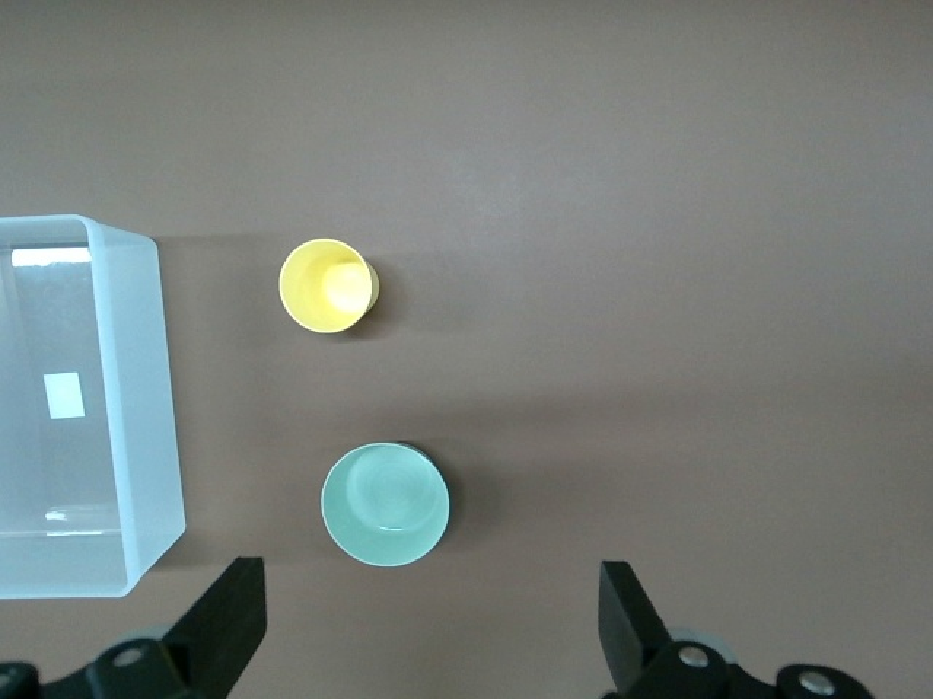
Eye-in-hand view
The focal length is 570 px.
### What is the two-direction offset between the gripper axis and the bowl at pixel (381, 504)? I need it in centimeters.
left 8.2 cm, then down 12.5 cm

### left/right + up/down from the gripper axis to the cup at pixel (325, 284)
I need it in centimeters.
left 12.7 cm, then up 9.6 cm

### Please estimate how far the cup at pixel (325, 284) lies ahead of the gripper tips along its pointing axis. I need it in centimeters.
37.6 cm

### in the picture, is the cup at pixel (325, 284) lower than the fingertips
no

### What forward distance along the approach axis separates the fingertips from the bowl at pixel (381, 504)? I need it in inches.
15.8 in

